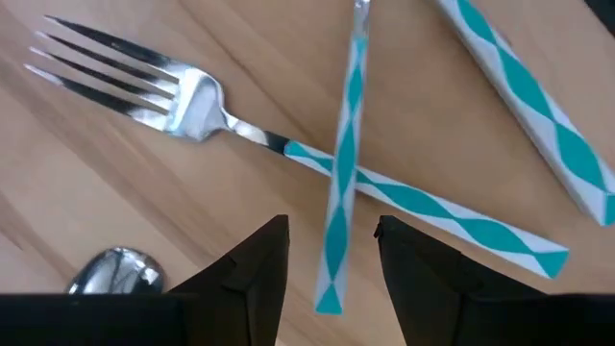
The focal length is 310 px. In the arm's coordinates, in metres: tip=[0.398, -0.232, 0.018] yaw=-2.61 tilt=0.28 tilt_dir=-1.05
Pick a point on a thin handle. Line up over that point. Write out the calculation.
Thin handle: at (338, 206)
Going straight down, the gripper lands at: (337, 227)
Gap right in the image ~ 0.000 m
Gap up in the image ~ 0.008 m
Image right, in the arm's axes = (cos(yaw), sin(yaw)) = (cos(-2.61), sin(-2.61)) = (-0.862, -0.507)
Image up, in the arm's axes = (-sin(yaw), cos(yaw)) = (0.507, -0.862)
Move = gap right * image right + gap up * image up = 0.000 * (-0.862, -0.507) + 0.008 * (0.507, -0.862) = (0.004, -0.007) m
Target = tip + move = (0.398, -0.232) + (0.004, -0.007) = (0.402, -0.239) m
Distance to move = sqrt(0.004**2 + (-0.007)**2) = 0.008 m
Lined up before moving (within 0.02 m)? 0.008 < 0.02, so yes
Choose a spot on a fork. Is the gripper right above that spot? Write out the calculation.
Fork: at (184, 96)
Going straight down, the gripper lands at: (337, 227)
Gap right in the image ~ -0.058 m
Gap up in the image ~ 0.048 m
Image right, in the arm's axes = (cos(yaw), sin(yaw)) = (cos(-2.61), sin(-2.61)) = (-0.862, -0.507)
Image up, in the arm's axes = (-sin(yaw), cos(yaw)) = (0.507, -0.862)
Move = gap right * image right + gap up * image up = -0.058 * (-0.862, -0.507) + 0.048 * (0.507, -0.862) = (0.074, -0.012) m
Target = tip + move = (0.398, -0.232) + (0.074, -0.012) = (0.472, -0.244) m
Distance to move = sqrt(0.074**2 + (-0.012)**2) = 0.075 m
Lined up (within 0.02 m)? 0.075 >= 0.02, so no
